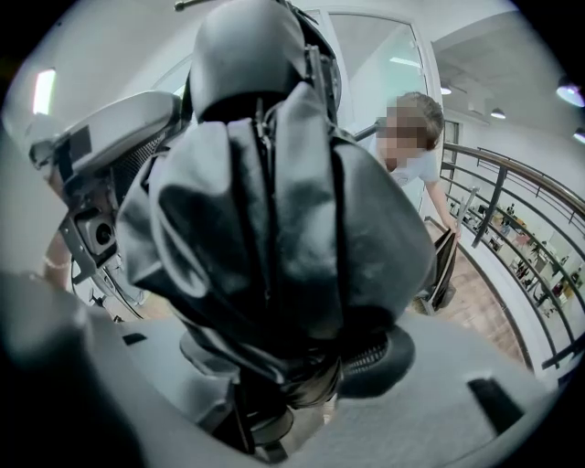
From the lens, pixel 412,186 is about 135 centimeters away.
